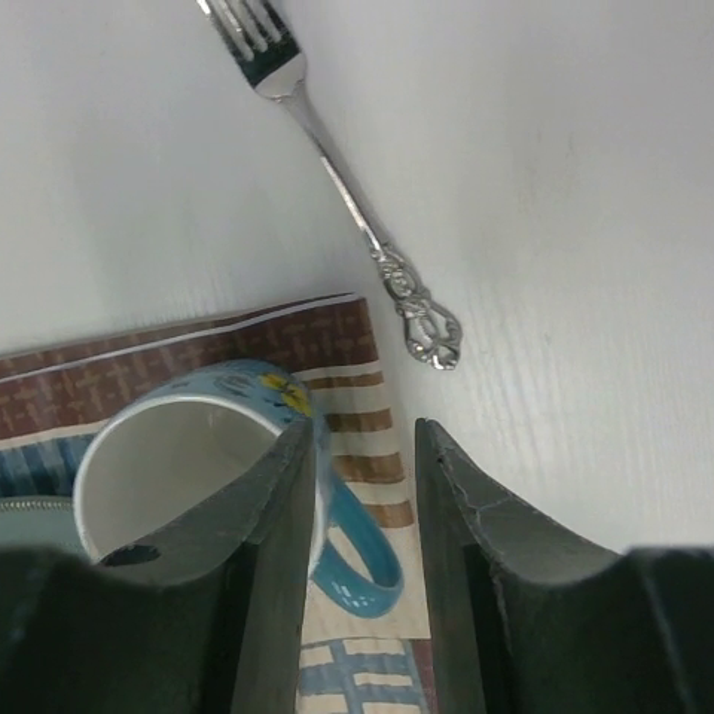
What is the projected distance from the fingertips to the plate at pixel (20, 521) along the approach direction? Answer: ~4.9 cm.
Is the gap between the fingertips and the blue handle smaller than 20 cm? Answer: Yep.
Whether the silver fork is to the gripper's right. Answer: Nope.
